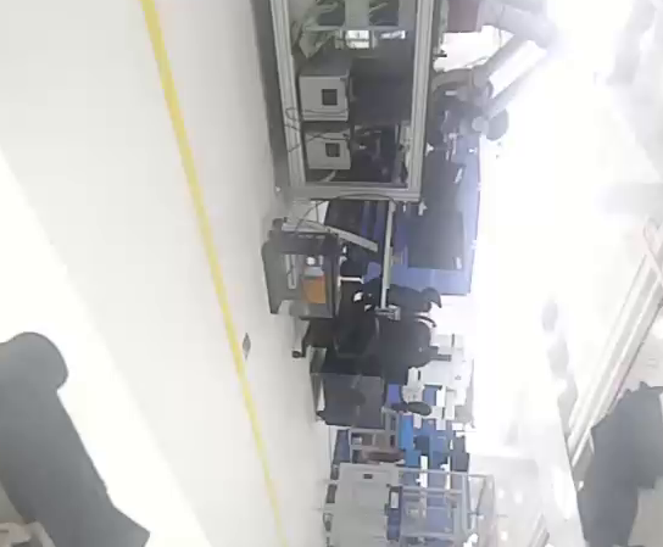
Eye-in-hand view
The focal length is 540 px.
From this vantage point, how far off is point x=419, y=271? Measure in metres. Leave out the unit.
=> 3.582
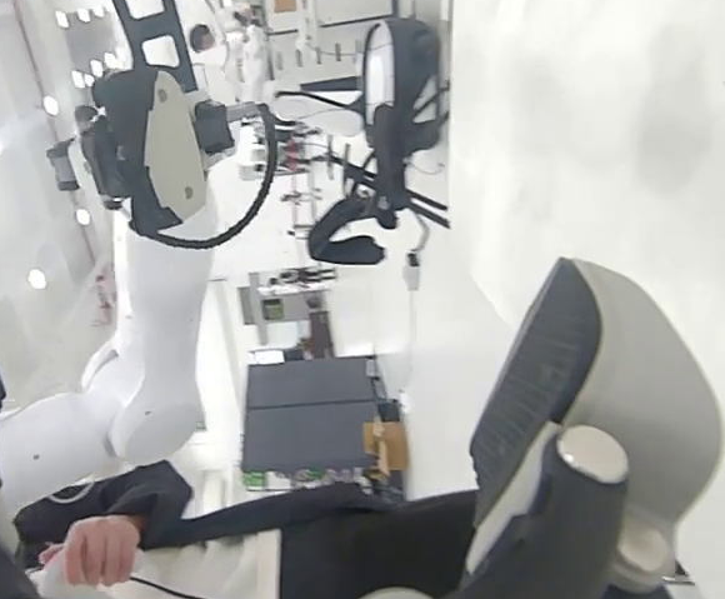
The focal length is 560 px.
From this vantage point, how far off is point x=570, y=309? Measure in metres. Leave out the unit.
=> 0.098
